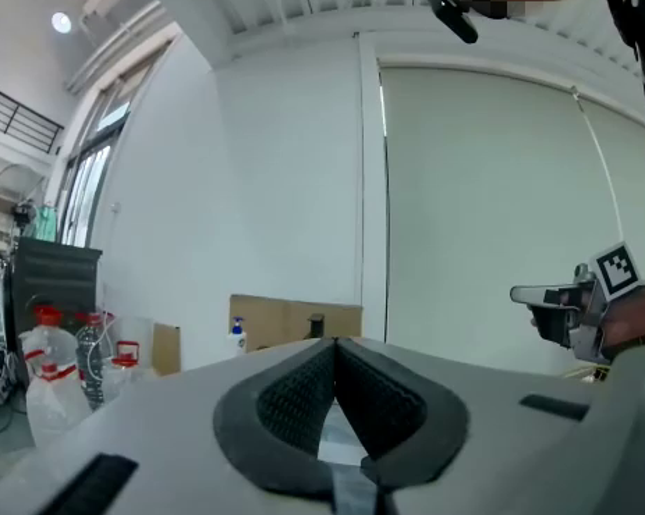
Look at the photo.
(1) If I'm looking through this camera, how far away is the surface at (520, 144)? [centimeters] Digits only.
Solution: 81.5
(2) What's the z-distance of the surface at (396, 85) from the camera? [centimeters] Digits only.
Solution: 98.6
(3) So how far is the surface at (464, 241) from the surface at (319, 57)? [centimeters] Digits only.
Solution: 136.8
(4) What's the distance to the surface at (236, 238) from the camera position? [centimeters] Digits only.
Solution: 102.1
(5) Estimate depth: the surface at (319, 57). [centimeters] Digits only.
Solution: 96.0
(6) Estimate how far from the lens the surface at (464, 241) is. [centimeters] Digits only.
Solution: 90.8
(7) Give me the depth of the surface at (488, 288). [centimeters] Digits only.
Solution: 87.1
